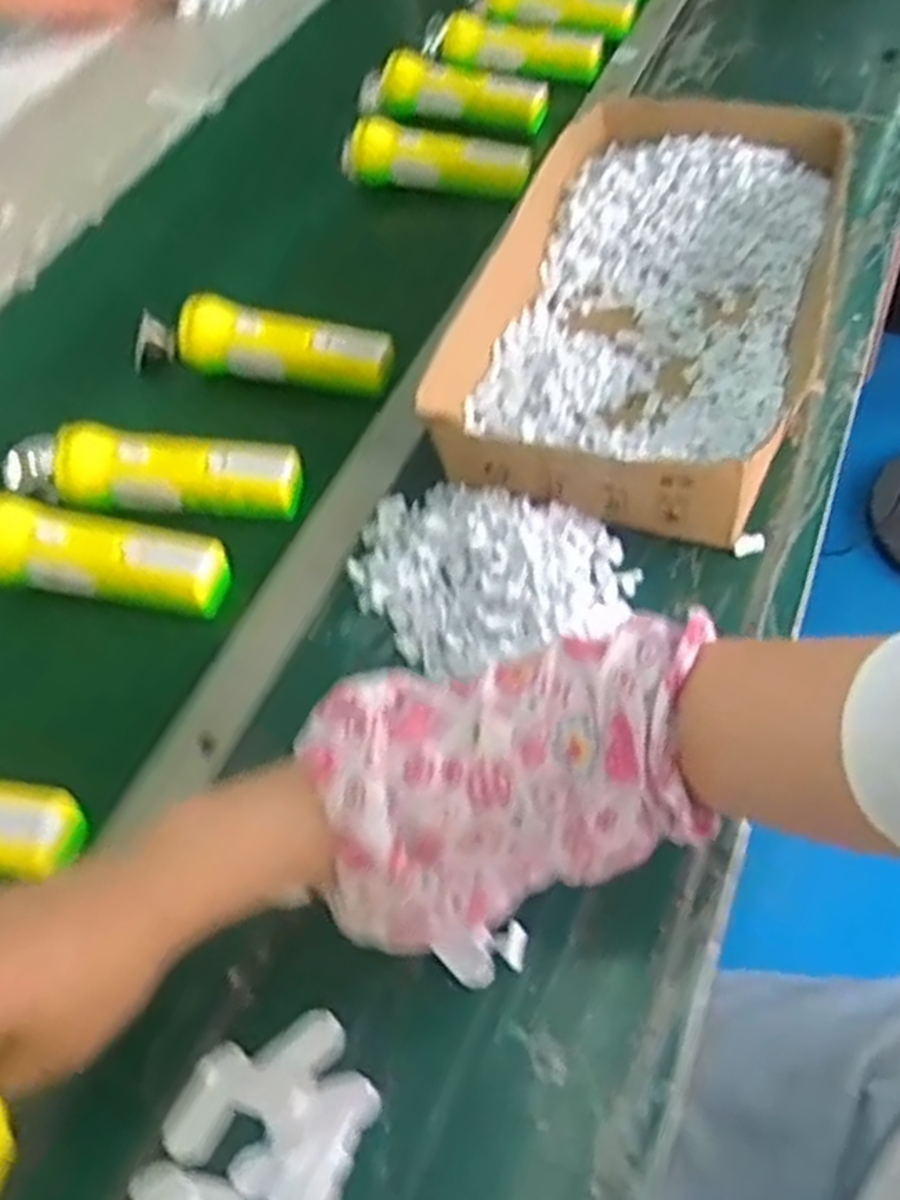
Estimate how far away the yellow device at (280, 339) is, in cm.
75.9
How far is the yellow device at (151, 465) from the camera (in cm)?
68.1
